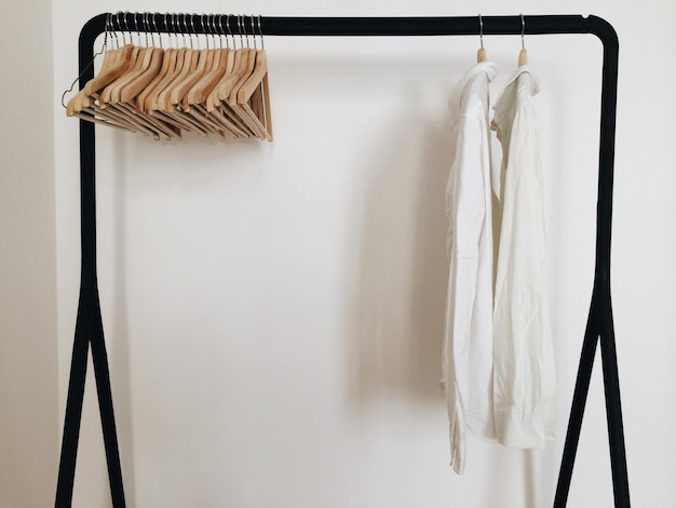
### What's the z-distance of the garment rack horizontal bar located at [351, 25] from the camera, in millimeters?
1074 mm.

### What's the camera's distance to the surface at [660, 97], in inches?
53.1 in.

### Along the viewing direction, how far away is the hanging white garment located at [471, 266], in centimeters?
101.1 cm.

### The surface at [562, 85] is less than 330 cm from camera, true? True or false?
True.

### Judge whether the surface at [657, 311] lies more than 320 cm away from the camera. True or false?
False.

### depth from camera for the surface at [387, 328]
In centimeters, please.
140.4 cm.

